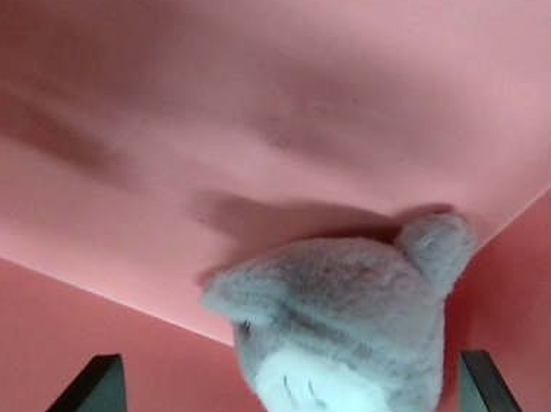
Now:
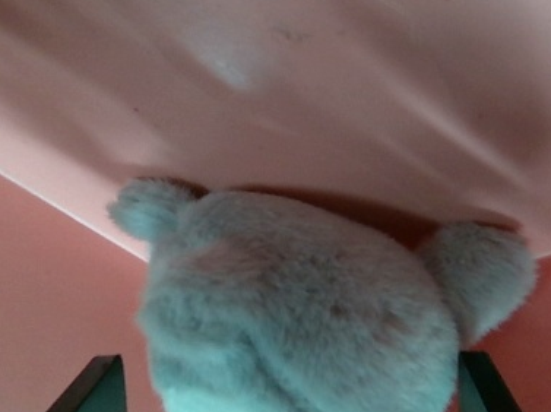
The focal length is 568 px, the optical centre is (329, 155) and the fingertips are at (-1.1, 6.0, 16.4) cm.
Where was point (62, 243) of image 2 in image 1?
[169, 344]
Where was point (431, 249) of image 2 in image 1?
[399, 239]
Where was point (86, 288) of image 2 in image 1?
[194, 374]
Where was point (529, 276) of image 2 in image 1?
[464, 234]
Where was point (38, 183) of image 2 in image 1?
[145, 301]
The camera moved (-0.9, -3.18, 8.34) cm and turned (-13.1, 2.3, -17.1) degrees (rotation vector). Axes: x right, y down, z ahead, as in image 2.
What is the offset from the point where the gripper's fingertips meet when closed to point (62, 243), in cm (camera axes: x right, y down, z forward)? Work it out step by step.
Match in image 1: (169, 344)
Lens distortion: small
With the camera's turn undone = (169, 344) rotated by (13.1, -2.3, 17.1) degrees = (122, 155)
Parallax in y = 155 - 243 = -88 px
Pixels from centre = 155 - 155 = 0 px
Depth = (focal length * move down - pixels from centre * move ahead) / parallax = (568 * (-3.18) - 0 * 8.34) / (-88) = (-1806.24 - 0) / (-88) = -1806.24 / (-88) = 20.5 cm
Right of the camera = (x - centre x) * depth / focal length = (62 - 329) * 20.5 / 568 = -9.6 cm
Down from the camera = (y - centre y) * depth / focal length = (243 - 155) * 20.5 / 568 = 3.2 cm
From the fingertips = (right, down, depth) - fingertips = (-9.6, 3.2, 20.5) - (-1.1, 6.0, 16.4) = (-8.5, -2.8, 4.1) cm
Would the fingertips close on that exact spot? no
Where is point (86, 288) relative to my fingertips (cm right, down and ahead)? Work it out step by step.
Match in image 1: (194, 374)
Lens distortion: small
With the camera's turn undone = (194, 374) rotated by (13.1, -2.3, 17.1) degrees = (140, 188)
Parallax in y = 188 - 288 = -100 px
Pixels from centre = 188 - 155 = 33 px
Depth = (focal length * move down - pixels from centre * move ahead) / parallax = (568 * (-3.18) - 33 * 8.34) / (-100) = (-1806.24 - 275.22) / (-100) = -2081.46 / (-100) = 20.8 cm
Right of the camera = (x - centre x) * depth / focal length = (86 - 329) * 20.8 / 568 = -8.9 cm
Down from the camera = (y - centre y) * depth / focal length = (288 - 155) * 20.8 / 568 = 4.9 cm
From the fingertips = (right, down, depth) - fingertips = (-8.9, 4.9, 20.8) - (-1.1, 6.0, 16.4) = (-7.8, -1.1, 4.4) cm
Would the fingertips close on that exact spot? no
